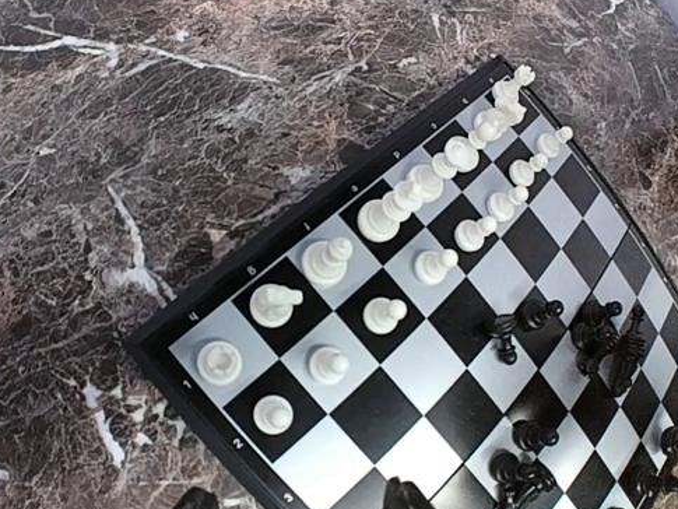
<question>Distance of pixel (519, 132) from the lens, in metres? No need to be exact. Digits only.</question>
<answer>0.27</answer>
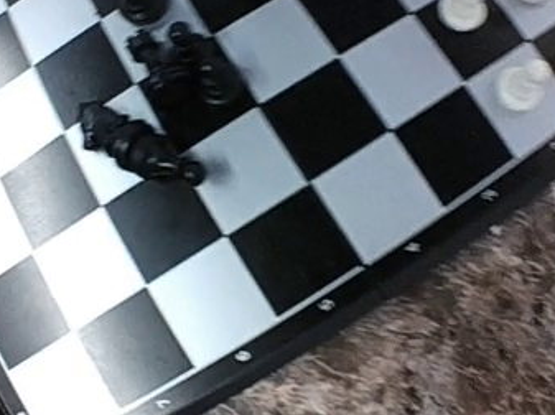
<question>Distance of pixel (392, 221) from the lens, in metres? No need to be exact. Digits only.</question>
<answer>0.18</answer>
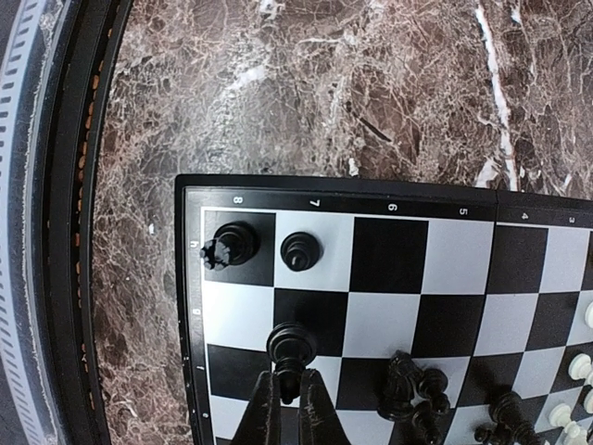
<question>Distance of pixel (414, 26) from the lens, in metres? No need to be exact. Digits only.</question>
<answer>0.13</answer>
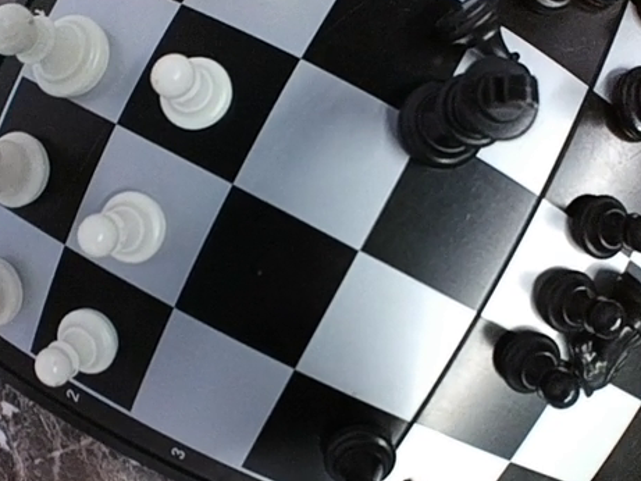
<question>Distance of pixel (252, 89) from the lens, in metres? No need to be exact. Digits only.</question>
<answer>0.10</answer>
